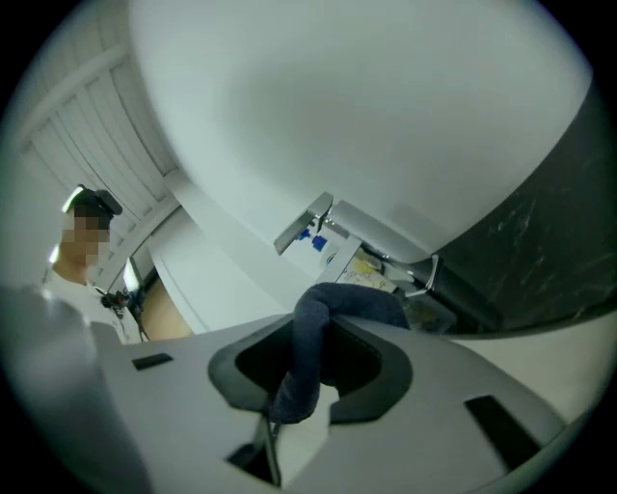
Q1. Tell me the distance from the viewpoint to the surface at (314,191). Report lengths in centimetres. Round it. Say it as you would aloud.
A1. twenty-seven centimetres

Q2. Is the dark blue cloth at (314,352) at less than 20 centimetres from the camera? Yes or no?
A2. yes

Q3. Length of the straight line joining the surface at (301,260) and the dark blue cloth at (314,352) (centimetres)? Round it. Say it as you would aloud.
A3. fifty-six centimetres

Q4. What's the distance to the surface at (440,253) from the camera position (centimetres)? Round it. Say it as you would aloud.
A4. fifteen centimetres

Q5. Distance of the surface at (417,259) relative to the surface at (314,191) (centimetres)? Round it. Say it as you would aloud.
A5. twenty-one centimetres

Q6. depth from camera for the surface at (187,237)
Report lengths in centimetres. Round it. Say it as you would aloud.
A6. one hundred twenty-two centimetres

Q7. Camera distance of the surface at (417,259) (centimetres)? Round it. Say it as you would aloud.
A7. fifteen centimetres

Q8. Does the surface at (224,147) lie farther from the camera than the surface at (301,260)? Yes or no?
A8. no

